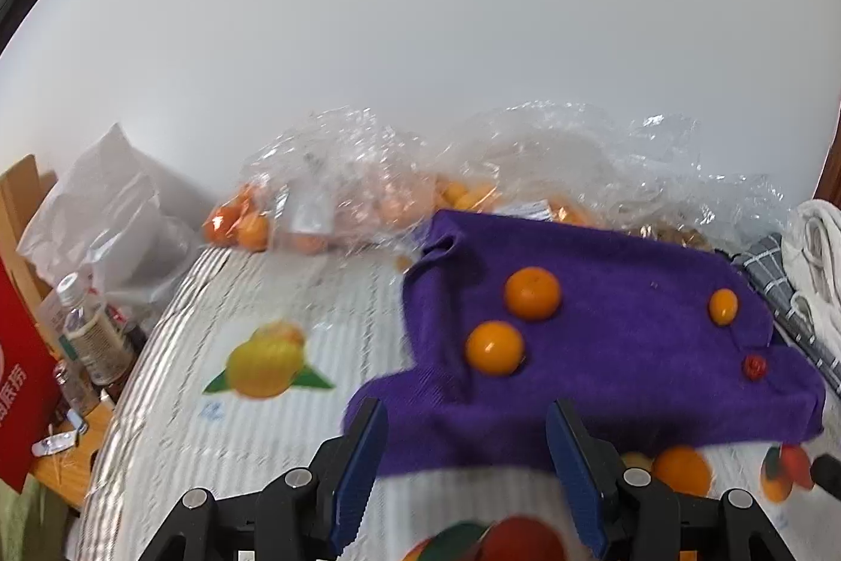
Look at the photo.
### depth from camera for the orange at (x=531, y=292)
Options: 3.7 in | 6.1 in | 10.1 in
10.1 in

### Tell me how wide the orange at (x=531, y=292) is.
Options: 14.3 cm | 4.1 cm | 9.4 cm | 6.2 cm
4.1 cm

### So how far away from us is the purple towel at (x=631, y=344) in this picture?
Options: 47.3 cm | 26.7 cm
26.7 cm

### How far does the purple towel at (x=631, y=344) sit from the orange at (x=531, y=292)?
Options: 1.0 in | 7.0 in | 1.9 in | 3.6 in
3.6 in

